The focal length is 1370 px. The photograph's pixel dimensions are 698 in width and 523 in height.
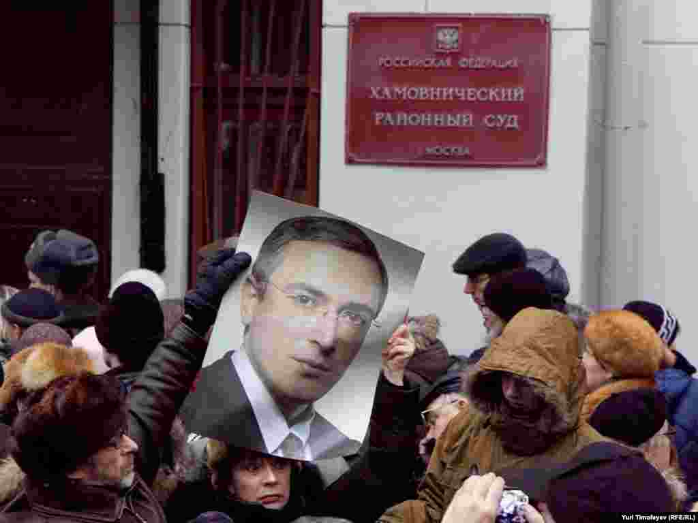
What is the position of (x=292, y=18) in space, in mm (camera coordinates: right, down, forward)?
(-327, -1417, 7977)

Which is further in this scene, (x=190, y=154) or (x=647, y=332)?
(x=190, y=154)

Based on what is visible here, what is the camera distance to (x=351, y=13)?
7.63m

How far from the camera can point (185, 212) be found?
26.2 feet

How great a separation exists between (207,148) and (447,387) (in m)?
3.63

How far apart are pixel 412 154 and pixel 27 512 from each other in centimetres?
456

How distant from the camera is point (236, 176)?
26.6ft

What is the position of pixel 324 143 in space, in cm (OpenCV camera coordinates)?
(-14, -66, 771)

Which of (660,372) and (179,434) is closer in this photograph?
(179,434)

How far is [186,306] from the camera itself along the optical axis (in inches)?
156

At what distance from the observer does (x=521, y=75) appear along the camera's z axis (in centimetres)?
753

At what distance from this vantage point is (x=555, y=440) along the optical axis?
3.95 metres

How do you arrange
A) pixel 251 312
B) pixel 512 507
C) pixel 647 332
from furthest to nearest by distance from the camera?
pixel 647 332 → pixel 251 312 → pixel 512 507

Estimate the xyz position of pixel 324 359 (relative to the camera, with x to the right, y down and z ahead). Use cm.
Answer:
(-7, 29, 400)

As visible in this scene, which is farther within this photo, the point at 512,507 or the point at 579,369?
the point at 579,369

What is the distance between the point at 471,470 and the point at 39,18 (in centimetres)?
515

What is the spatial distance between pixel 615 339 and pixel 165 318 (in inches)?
81.3

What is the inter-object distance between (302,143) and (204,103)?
62 centimetres

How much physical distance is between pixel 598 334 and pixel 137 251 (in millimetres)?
3947

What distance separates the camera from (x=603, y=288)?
8133 millimetres

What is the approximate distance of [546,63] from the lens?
24.7 ft

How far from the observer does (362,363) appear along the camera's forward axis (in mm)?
4020

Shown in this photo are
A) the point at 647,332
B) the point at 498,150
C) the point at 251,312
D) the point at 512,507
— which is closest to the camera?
the point at 512,507
